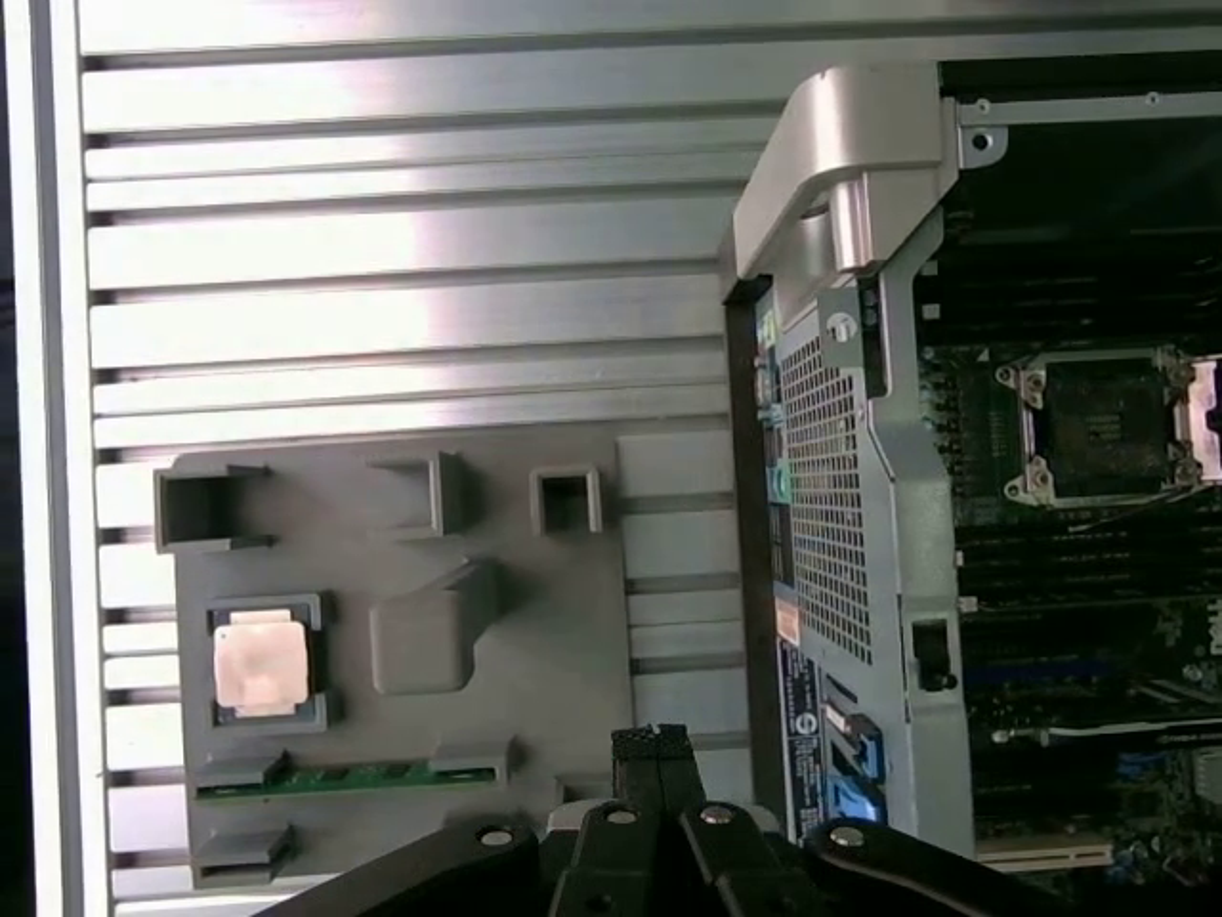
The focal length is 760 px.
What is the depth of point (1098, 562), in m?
0.360
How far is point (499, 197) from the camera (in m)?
0.382
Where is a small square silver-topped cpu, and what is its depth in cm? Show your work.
Position in the image: (260, 658)
Edge pixels: (258, 612), (264, 715)
Span in pixels = sqrt((264 - 258)^2 + (715 - 612)^2) = 103 px
Actual span: about 4.8 cm
Distance = focal length * actual span / span in pixels = 760 * 4.8 / 103 = 35.4 cm
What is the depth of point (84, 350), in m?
0.376
